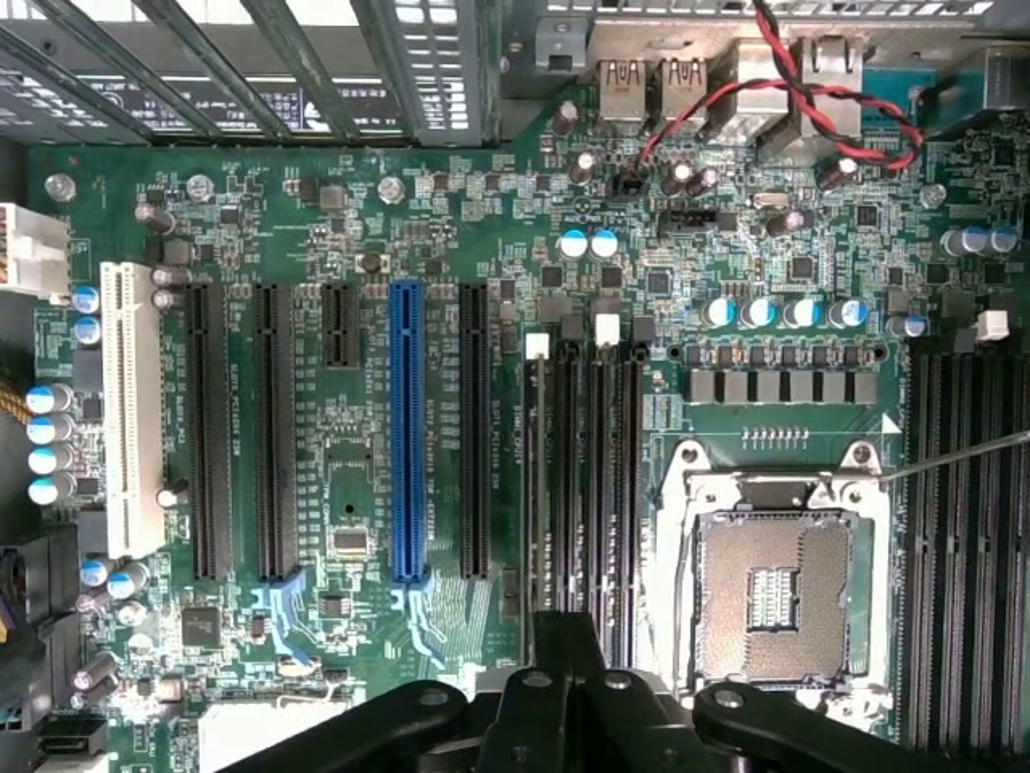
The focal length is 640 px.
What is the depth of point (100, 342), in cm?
19.1
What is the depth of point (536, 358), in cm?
17.7
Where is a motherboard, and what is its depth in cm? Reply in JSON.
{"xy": [406, 401], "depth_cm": 19.2}
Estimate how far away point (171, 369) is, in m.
0.196
